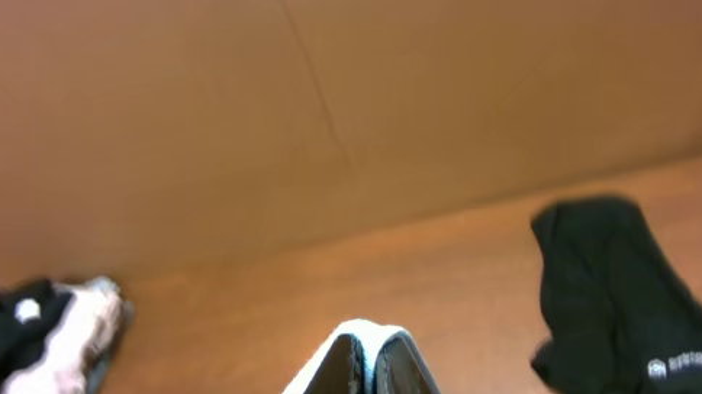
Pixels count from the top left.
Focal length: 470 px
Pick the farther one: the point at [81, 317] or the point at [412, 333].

The point at [81, 317]

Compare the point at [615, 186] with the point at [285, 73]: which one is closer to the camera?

The point at [285, 73]

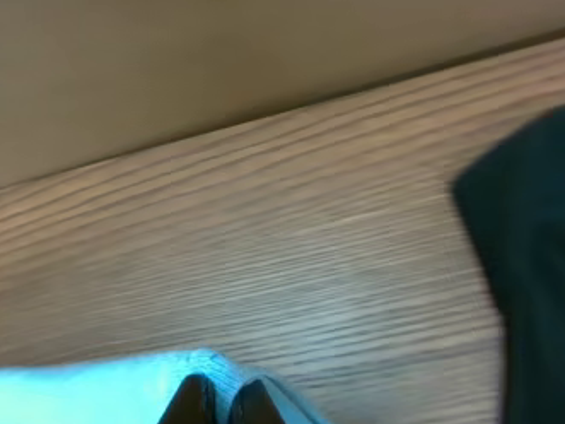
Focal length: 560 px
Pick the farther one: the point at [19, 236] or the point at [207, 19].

The point at [19, 236]

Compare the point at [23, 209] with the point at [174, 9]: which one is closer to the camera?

The point at [174, 9]

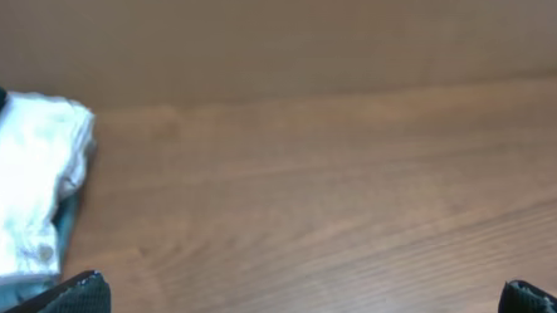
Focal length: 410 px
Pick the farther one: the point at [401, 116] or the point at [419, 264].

The point at [401, 116]

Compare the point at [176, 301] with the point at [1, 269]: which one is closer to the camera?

The point at [1, 269]

